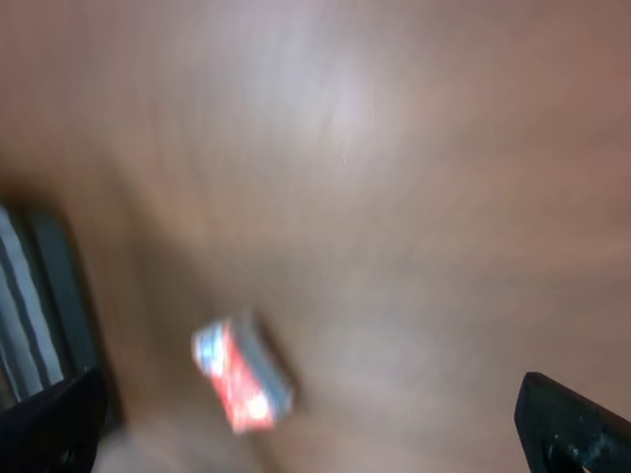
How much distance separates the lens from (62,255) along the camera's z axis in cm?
46.1

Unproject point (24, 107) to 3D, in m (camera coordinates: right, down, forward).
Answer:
(-0.300, -0.134, 0.432)

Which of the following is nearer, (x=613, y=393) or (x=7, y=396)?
(x=613, y=393)

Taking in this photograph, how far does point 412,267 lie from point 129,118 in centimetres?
25.1

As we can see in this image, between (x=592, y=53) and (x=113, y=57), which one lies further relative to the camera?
(x=113, y=57)

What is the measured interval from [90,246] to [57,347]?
11.9 centimetres

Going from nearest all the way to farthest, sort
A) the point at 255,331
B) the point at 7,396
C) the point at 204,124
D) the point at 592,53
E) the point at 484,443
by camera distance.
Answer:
the point at 592,53 → the point at 484,443 → the point at 204,124 → the point at 255,331 → the point at 7,396

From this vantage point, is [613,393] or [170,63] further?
[170,63]

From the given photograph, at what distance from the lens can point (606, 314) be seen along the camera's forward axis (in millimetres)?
181

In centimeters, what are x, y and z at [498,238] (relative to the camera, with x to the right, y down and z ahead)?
(8.5, 0.1, 19.8)

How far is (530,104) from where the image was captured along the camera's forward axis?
176 millimetres

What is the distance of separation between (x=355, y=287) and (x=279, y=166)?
0.087 m

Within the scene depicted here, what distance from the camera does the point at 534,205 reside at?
0.186 meters

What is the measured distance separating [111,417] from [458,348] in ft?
1.546

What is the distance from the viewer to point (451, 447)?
0.246 meters

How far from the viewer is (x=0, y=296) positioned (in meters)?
0.408

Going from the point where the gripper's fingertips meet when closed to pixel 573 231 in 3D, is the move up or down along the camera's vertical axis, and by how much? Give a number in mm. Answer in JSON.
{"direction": "up", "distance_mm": 36}

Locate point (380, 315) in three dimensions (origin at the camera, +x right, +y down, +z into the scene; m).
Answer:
(0.038, 0.046, 0.249)

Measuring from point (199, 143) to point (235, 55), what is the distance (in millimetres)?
69

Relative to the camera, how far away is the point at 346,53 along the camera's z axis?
0.709 ft

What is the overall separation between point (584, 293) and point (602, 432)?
134 mm

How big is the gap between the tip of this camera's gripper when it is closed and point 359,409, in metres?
0.203

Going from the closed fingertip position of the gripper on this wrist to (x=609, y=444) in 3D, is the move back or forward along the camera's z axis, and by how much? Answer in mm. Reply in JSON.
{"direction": "back", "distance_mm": 28}

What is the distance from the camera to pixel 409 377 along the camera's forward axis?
0.819 feet

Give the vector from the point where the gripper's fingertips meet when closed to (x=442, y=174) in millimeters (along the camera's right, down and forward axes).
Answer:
(62, -64, 110)

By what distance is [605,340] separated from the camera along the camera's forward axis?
0.604 ft

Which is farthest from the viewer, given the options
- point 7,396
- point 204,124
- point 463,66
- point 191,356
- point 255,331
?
point 7,396
